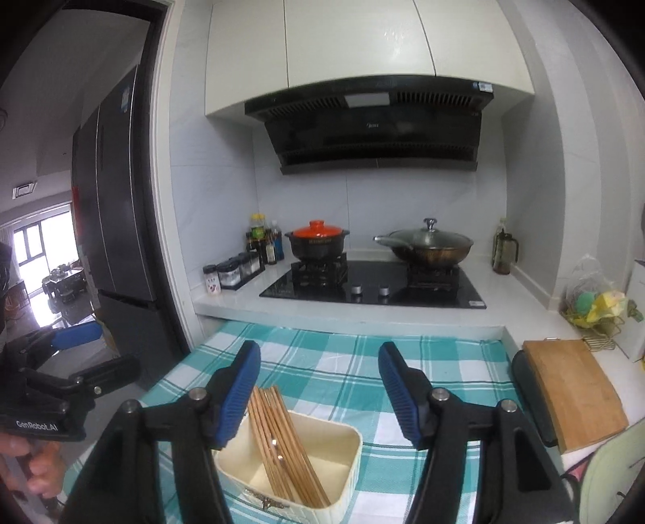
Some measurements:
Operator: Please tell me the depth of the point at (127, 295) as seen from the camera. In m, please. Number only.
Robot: 0.940
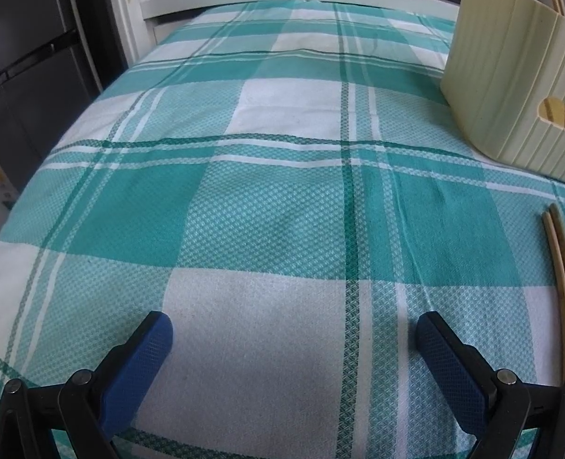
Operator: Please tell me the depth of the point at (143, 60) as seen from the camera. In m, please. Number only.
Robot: 0.304
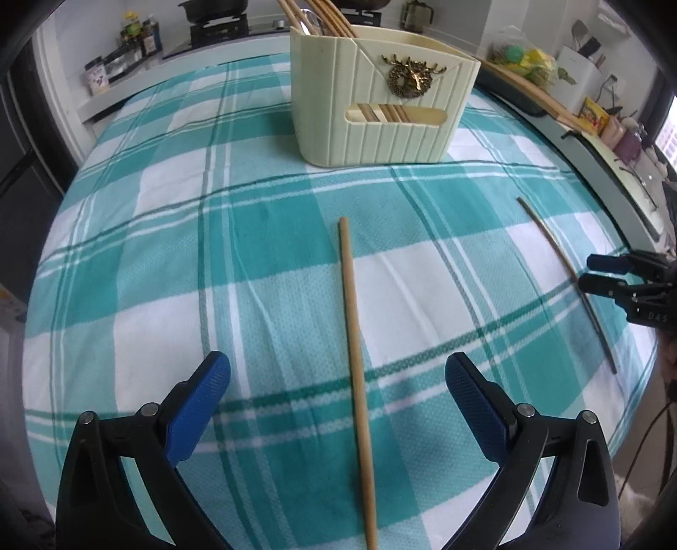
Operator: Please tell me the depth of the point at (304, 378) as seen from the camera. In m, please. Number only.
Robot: 0.141
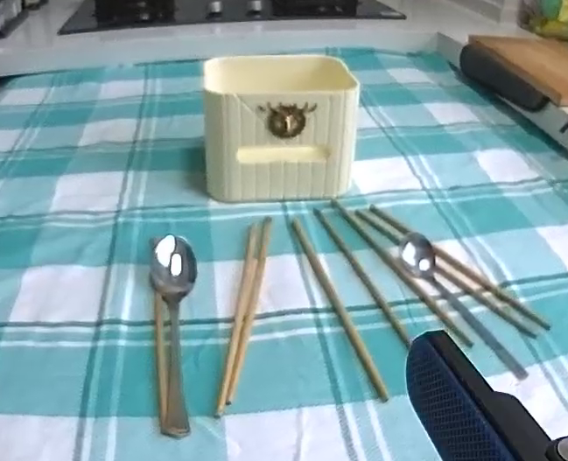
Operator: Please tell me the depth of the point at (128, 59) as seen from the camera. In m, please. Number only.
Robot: 0.956
